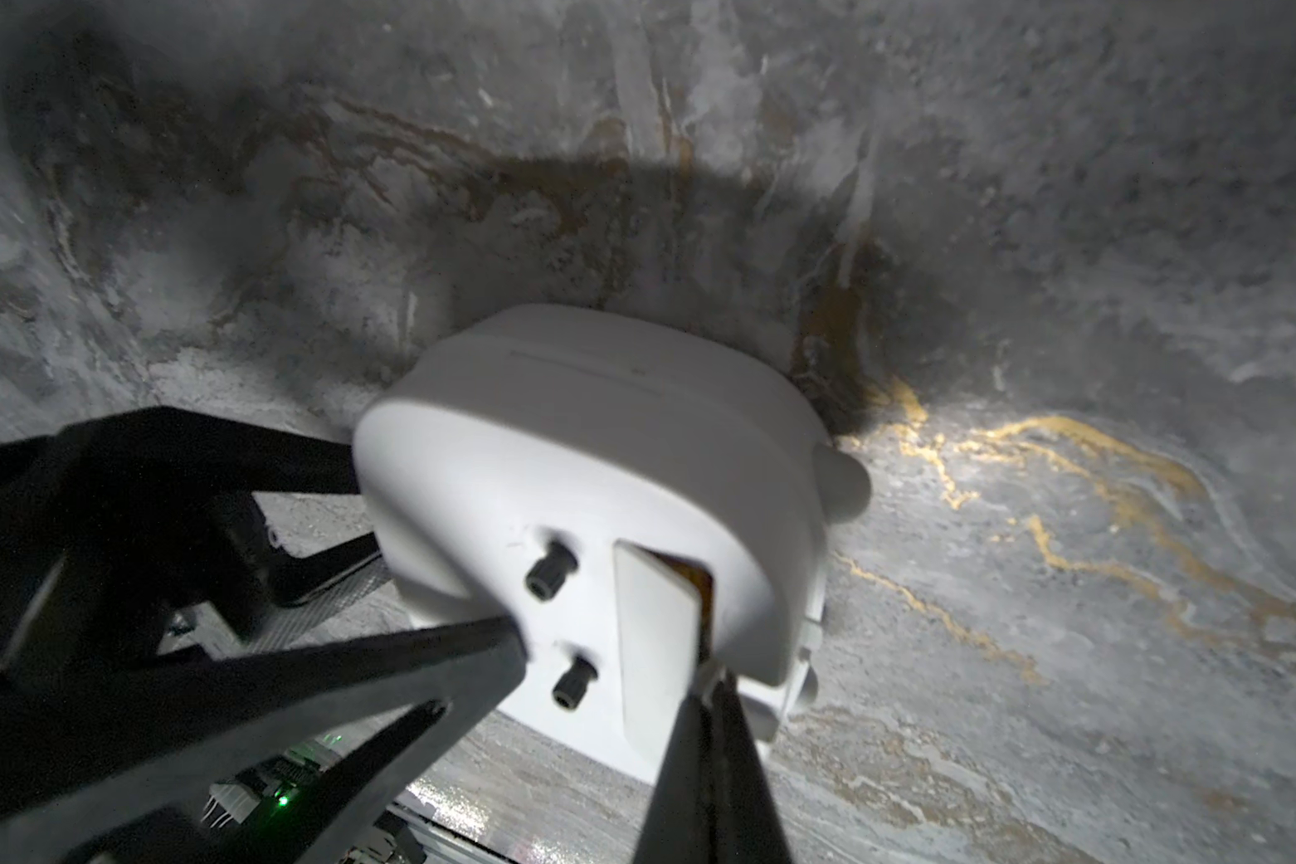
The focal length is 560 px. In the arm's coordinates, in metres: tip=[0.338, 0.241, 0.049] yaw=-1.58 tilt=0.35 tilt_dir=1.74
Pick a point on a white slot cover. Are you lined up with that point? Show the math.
White slot cover: at (655, 641)
Spot straight below the gripper: (783, 550)
Offset right in the picture ≈ -0.013 m
Offset up in the picture ≈ 0.011 m (measured in the arm's xy plane; from this camera angle, the point appears below the landing spot)
Picture right, in the arm's axes = (cos(yaw), sin(yaw)) = (cos(-1.58), sin(-1.58)) = (-0.009, -1.000)
Picture up, in the arm's axes = (-sin(yaw), cos(yaw)) = (1.000, -0.009)
Move = offset right · picture right + offset up · picture up = -0.013 · (-0.009, -1.000) + 0.011 · (1.000, -0.009) = (0.011, 0.013) m
Goal = tip + move = (0.338, 0.241) + (0.011, 0.013) = (0.349, 0.254) m
Distance to move = √(0.011² + 0.013²) = 0.017 m
Lined up (within 0.02 m)? 0.017 < 0.02, so yes
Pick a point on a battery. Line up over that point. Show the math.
Battery: at (698, 587)
Spot straight below the gripper: (783, 550)
Offset right in the picture ≈ -0.005 m
Offset up in the picture ≈ 0.025 m (measured in the arm's xy plane; from this camera angle, the point appears below the landing spot)
Picture right, in the arm's axes = (cos(yaw), sin(yaw)) = (cos(-1.58), sin(-1.58)) = (-0.009, -1.000)
Picture up, in the arm's axes = (-sin(yaw), cos(yaw)) = (1.000, -0.009)
Move = offset right · picture right + offset up · picture up = -0.005 · (-0.009, -1.000) + 0.025 · (1.000, -0.009) = (0.025, 0.005) m
Goal = tip + move = (0.338, 0.241) + (0.025, 0.005) = (0.363, 0.246) m
Distance to move = √(0.025² + 0.005²) = 0.025 m
Lined up before the move (within 0.02 m)? 0.025 ≥ 0.02, so no
